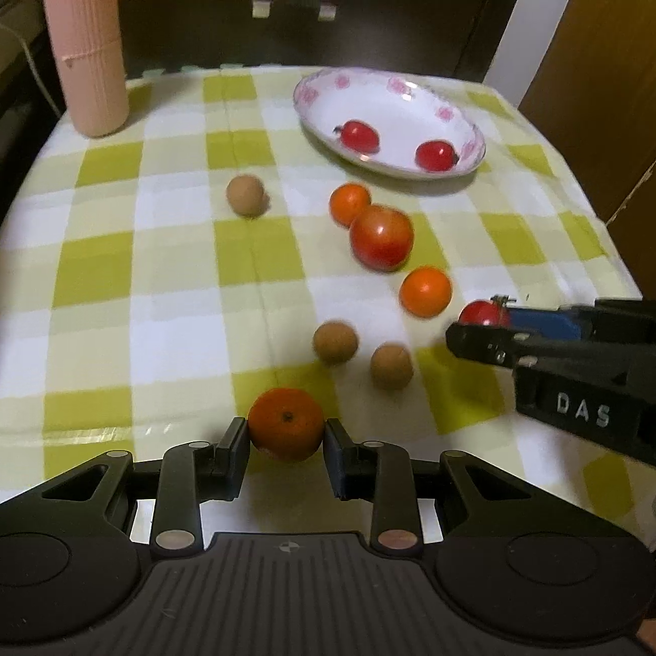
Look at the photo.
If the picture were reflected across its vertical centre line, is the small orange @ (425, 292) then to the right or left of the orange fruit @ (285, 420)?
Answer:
Left.
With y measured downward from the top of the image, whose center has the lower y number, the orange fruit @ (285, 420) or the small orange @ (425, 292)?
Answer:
The small orange.
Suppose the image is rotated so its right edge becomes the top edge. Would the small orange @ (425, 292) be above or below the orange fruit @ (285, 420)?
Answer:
Above.
